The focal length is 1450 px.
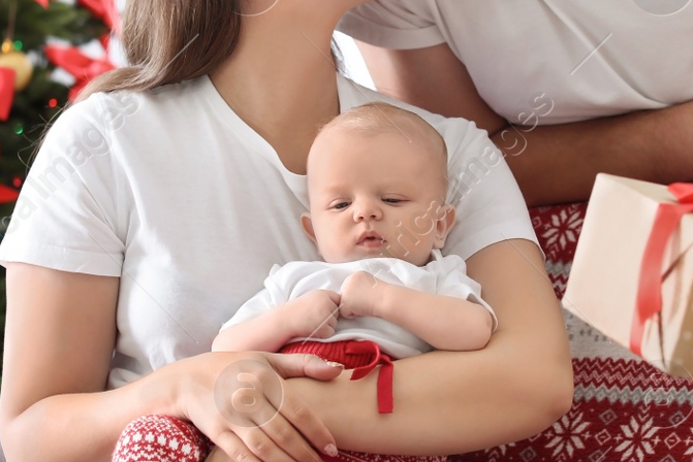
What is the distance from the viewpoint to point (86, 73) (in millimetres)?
2718

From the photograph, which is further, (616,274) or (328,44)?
(328,44)

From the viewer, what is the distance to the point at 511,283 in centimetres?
161

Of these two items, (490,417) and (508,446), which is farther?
(508,446)

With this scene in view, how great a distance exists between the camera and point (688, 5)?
1.79m

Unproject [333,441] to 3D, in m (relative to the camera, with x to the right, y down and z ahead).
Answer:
(-0.01, 0.21, 1.47)

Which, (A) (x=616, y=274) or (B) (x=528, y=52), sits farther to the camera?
(B) (x=528, y=52)

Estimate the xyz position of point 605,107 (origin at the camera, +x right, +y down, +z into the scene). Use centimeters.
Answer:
(34, -16, 187)

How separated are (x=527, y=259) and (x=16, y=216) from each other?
58cm

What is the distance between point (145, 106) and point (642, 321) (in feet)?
2.33

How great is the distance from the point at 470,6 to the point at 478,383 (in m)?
0.59

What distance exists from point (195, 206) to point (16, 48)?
1092 mm

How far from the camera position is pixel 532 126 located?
6.39ft

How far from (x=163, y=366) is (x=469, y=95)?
25.3 inches

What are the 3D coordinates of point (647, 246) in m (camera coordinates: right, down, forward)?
(0.26, 0.01, 1.26)

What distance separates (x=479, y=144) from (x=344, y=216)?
248mm

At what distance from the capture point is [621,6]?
1805 mm

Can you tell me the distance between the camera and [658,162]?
1837mm

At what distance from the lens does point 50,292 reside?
160 centimetres

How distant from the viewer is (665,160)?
72.2 inches

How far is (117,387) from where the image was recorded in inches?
65.1
